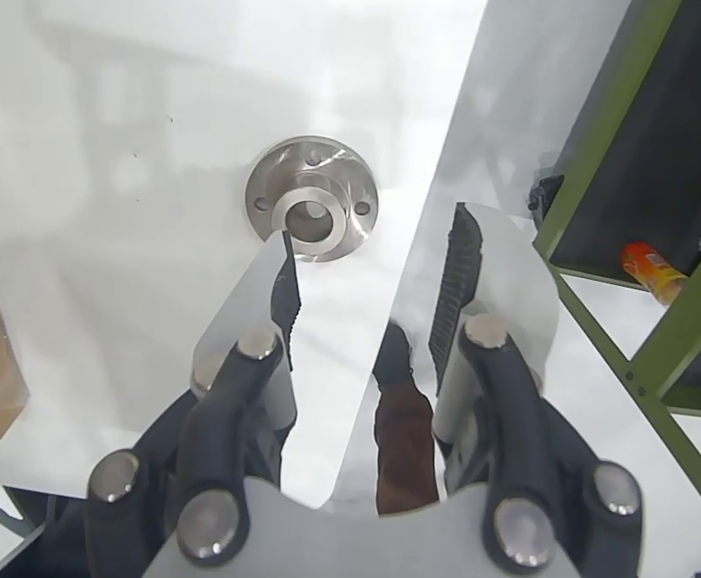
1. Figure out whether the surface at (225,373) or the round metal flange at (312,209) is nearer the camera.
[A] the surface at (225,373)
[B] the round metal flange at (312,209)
A
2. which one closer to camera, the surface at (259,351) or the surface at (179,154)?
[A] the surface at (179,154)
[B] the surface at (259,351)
B
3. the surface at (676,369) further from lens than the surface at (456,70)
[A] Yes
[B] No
A
